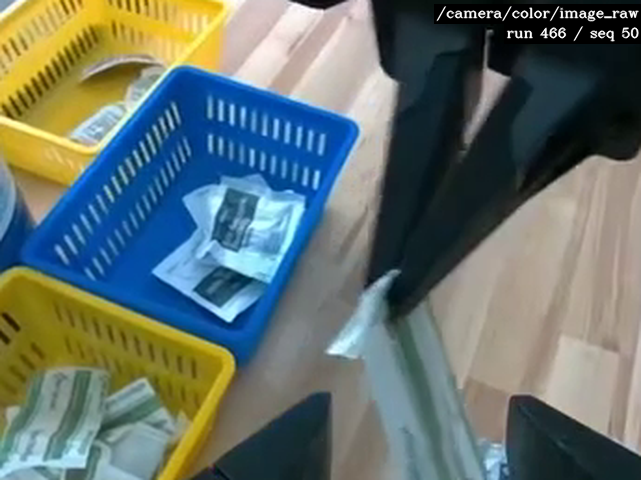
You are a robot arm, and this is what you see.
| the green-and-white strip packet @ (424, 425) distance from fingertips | 2.2 cm |
